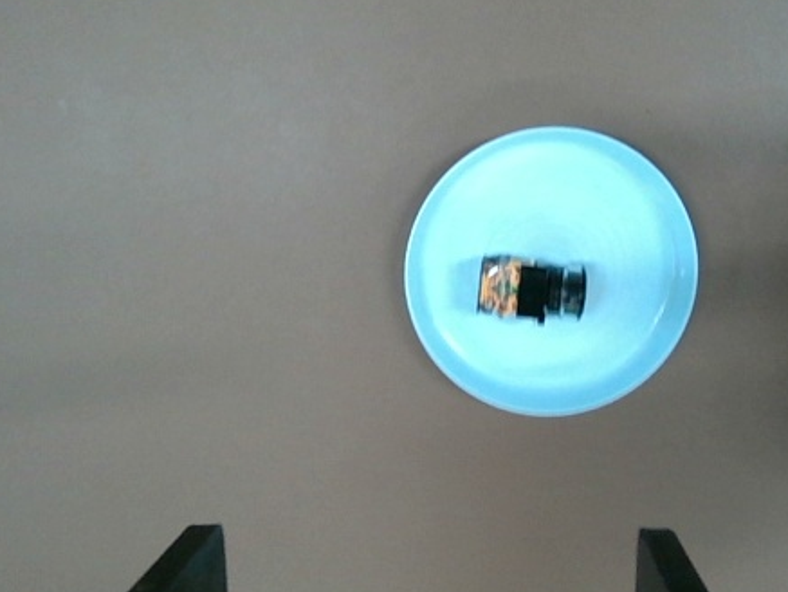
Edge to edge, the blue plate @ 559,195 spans 18.7 centimetres.
